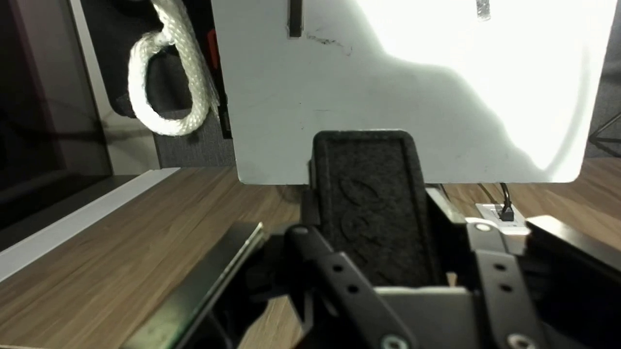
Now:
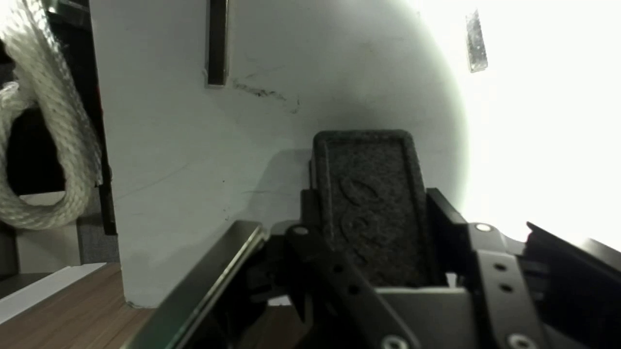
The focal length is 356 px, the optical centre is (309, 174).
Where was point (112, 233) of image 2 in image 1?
[229, 137]
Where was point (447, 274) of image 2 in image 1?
moved
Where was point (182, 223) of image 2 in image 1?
[273, 131]
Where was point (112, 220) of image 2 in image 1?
[228, 129]
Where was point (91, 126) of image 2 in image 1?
[206, 64]
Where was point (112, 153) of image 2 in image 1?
[226, 85]
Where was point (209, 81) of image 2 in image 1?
[290, 34]
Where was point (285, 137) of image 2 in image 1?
[342, 74]
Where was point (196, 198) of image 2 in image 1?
[282, 115]
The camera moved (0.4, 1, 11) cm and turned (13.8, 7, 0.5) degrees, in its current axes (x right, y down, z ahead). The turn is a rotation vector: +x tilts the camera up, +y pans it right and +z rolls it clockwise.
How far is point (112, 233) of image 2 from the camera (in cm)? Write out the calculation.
Match in image 1: (229, 137)
Lens distortion: small
Corrected for the turn = (229, 137) rotated by (-13.8, -7, -0.5) degrees = (181, 224)
Shift in x = 181 − 112 = 69 px
Pixels from centre = 181 − 309 = -128 px
Depth = (focal length × move right − pixels from centre × move ahead) ÷ shift = (356 × 0.4 − (-128) × 11) ÷ 69 = (142.4 − (-1408)) ÷ 69 = 1550.4 ÷ 69 = 22.5 cm
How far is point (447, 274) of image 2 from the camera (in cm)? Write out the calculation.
Match in image 1: it moved, so can't triangulate
Estimated depth ≈ 14.2 cm
